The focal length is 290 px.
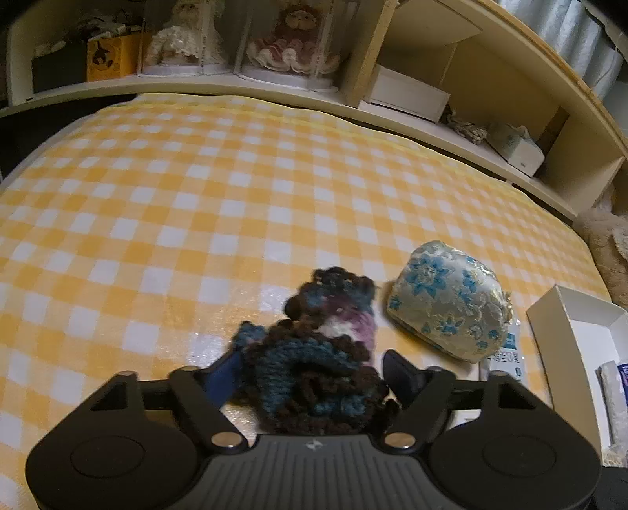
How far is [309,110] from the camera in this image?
1.244ft

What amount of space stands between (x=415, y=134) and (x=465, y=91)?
0.32 m

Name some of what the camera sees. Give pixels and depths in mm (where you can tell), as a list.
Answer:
- blue-flowered cream pouch (448, 310): 180 mm
- yellow-and-white checked bedspread (196, 220): 203 mm
- white box (569, 326)

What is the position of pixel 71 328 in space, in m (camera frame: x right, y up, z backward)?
(-0.141, -0.025, -0.126)

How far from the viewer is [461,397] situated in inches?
3.44

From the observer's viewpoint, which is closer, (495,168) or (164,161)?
(164,161)

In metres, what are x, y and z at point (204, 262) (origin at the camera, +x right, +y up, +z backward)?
(-0.072, 0.016, -0.184)

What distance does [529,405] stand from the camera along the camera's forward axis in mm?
67

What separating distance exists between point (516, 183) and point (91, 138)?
72.3 centimetres

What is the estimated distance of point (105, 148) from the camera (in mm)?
221

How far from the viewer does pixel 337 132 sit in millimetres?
355

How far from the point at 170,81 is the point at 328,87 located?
268mm

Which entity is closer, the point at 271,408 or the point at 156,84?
the point at 271,408

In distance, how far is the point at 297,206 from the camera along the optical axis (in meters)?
0.24

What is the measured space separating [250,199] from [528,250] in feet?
1.27

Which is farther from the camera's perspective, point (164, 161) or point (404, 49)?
point (404, 49)

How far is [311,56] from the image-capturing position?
1.201 ft

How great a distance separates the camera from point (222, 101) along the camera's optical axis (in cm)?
33.7
